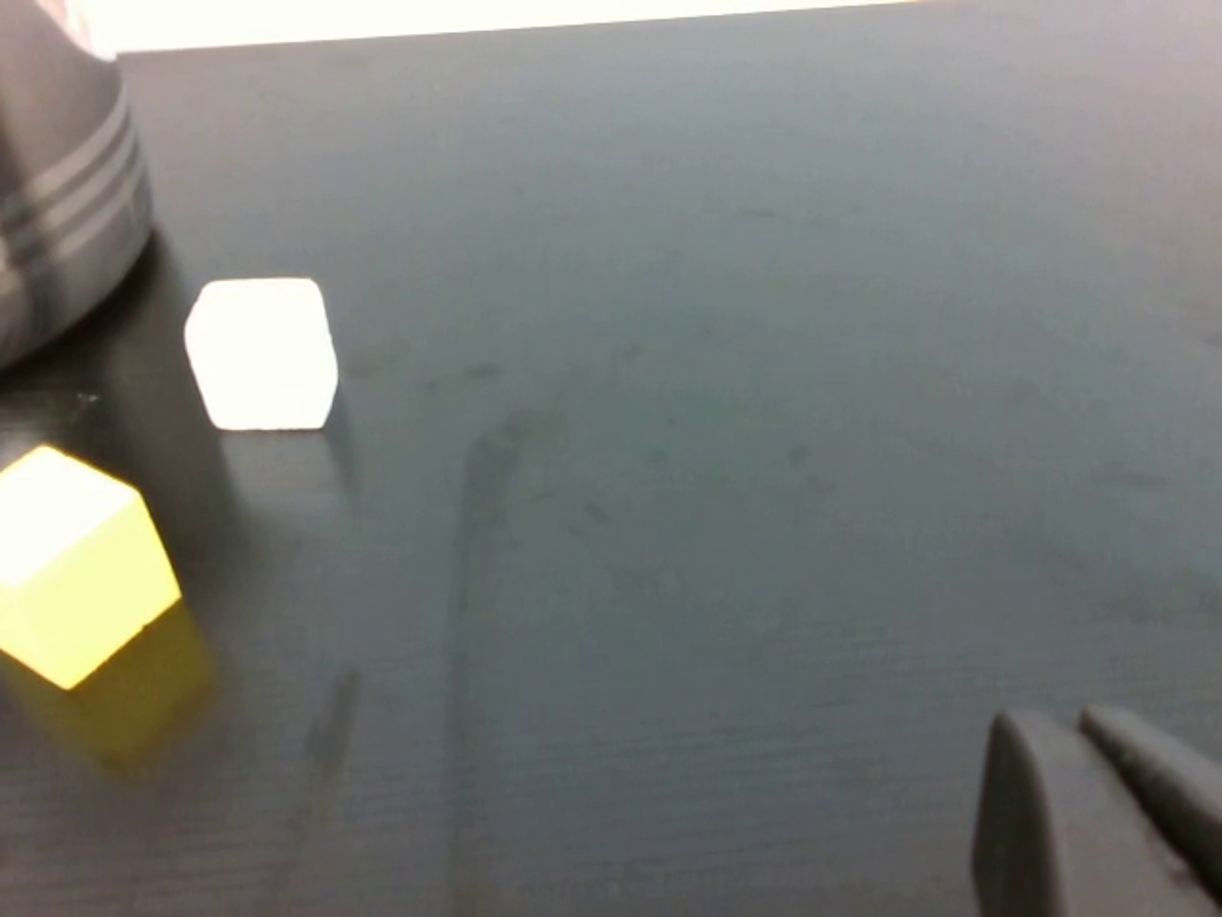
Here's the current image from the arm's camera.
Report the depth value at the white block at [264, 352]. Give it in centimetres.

approximately 36.1 cm

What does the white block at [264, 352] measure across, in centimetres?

approximately 4.5 cm

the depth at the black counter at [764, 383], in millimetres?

approximately 392 mm

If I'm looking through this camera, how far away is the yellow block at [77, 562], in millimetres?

approximately 290 mm

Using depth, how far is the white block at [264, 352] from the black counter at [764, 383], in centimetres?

approximately 16.3 cm

